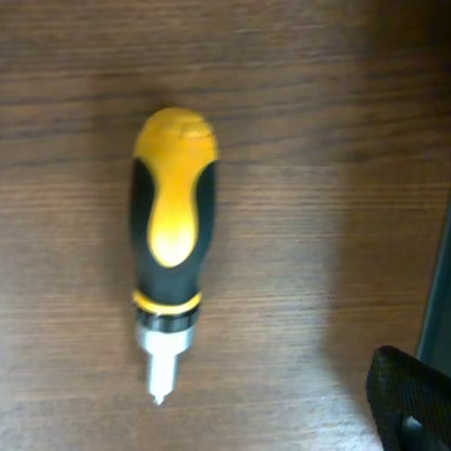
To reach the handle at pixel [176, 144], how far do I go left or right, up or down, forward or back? right 0.0 cm, up 4.1 cm, forward 4.7 cm
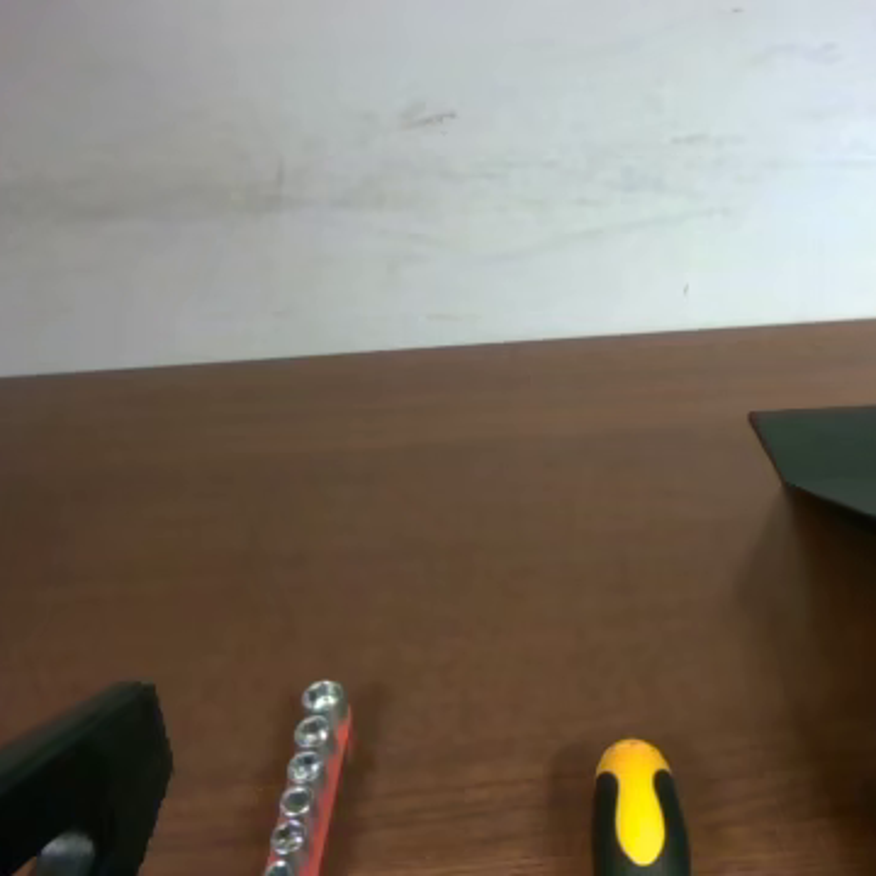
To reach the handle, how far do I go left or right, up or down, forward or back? right 2.8 cm, down 13.1 cm, forward 9.0 cm
